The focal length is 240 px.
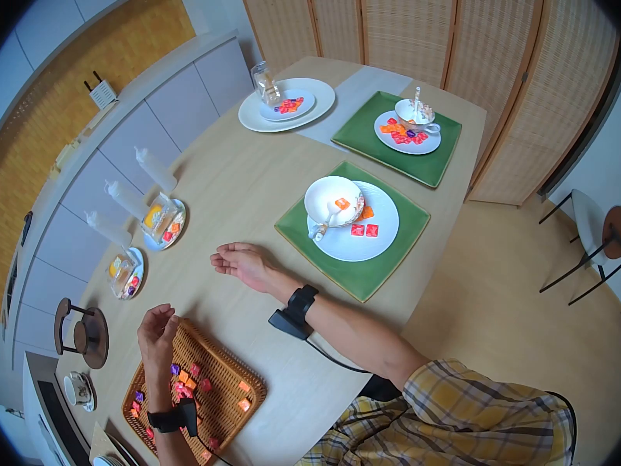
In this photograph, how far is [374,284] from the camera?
1.312ft

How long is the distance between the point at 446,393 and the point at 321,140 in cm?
58.6

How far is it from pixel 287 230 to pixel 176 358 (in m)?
0.367

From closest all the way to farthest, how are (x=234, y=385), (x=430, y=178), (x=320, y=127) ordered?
1. (x=234, y=385)
2. (x=430, y=178)
3. (x=320, y=127)

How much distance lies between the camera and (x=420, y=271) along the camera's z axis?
1.372 feet

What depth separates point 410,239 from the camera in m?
0.424

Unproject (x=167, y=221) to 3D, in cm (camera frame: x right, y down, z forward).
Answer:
(-36.6, -3.2, 53.5)

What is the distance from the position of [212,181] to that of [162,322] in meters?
0.369

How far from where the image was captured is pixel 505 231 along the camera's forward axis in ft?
3.505

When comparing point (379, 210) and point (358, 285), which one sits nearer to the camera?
point (358, 285)

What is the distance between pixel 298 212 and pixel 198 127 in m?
1.699

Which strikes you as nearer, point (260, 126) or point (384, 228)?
point (384, 228)

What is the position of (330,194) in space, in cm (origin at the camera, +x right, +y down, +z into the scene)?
(3.8, -7.4, 45.7)

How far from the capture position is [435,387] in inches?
8.37

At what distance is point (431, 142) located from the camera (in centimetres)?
51.9

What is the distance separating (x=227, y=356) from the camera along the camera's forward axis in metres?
0.393

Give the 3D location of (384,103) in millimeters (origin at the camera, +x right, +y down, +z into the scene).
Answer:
(218, -389, 614)

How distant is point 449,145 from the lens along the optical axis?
1.689 ft

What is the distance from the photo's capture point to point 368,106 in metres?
0.615

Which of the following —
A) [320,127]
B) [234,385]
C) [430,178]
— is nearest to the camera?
[234,385]

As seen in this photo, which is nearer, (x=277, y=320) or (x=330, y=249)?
(x=277, y=320)

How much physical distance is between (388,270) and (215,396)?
1.347 ft

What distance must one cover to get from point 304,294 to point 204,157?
1.668 ft
